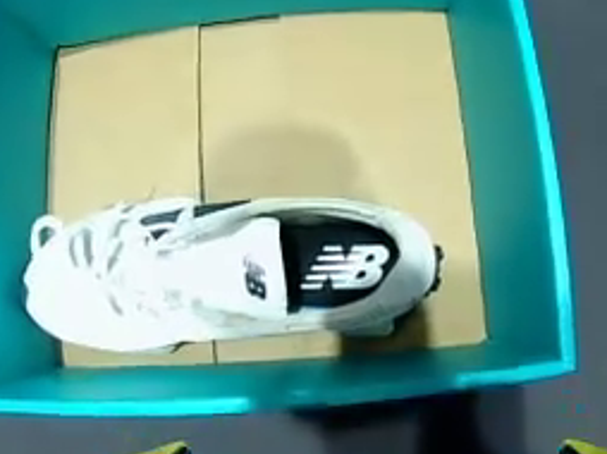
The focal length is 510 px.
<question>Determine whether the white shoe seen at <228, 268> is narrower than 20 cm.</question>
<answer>yes</answer>
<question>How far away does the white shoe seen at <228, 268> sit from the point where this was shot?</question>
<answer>27.8 cm</answer>
